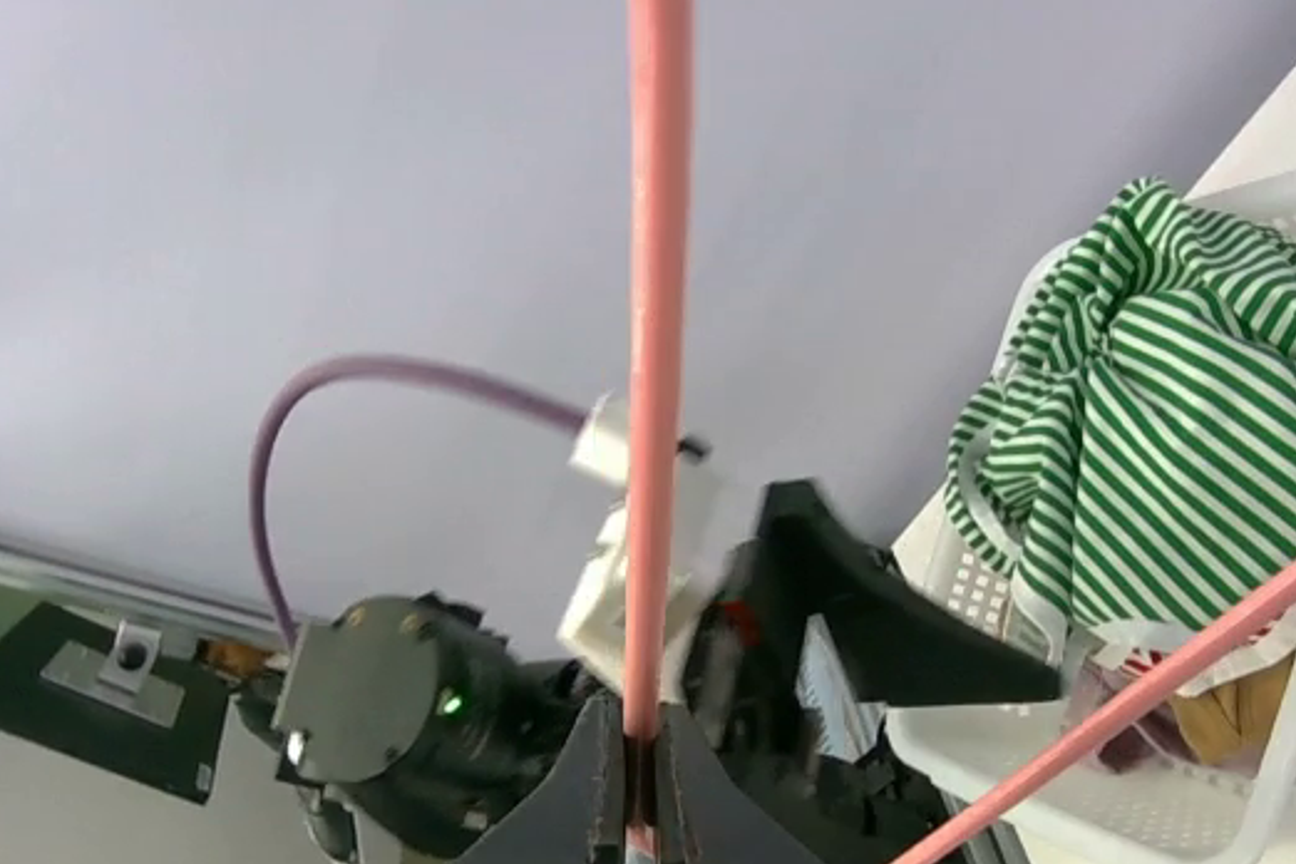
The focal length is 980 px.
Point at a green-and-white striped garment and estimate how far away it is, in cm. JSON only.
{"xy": [1145, 455], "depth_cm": 44.4}
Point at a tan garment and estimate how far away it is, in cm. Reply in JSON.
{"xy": [1227, 721], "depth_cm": 46.9}
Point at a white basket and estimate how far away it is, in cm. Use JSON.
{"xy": [1178, 825], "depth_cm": 48.4}
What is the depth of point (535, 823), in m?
0.092
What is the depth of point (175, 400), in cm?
75.0
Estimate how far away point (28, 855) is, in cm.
207.5
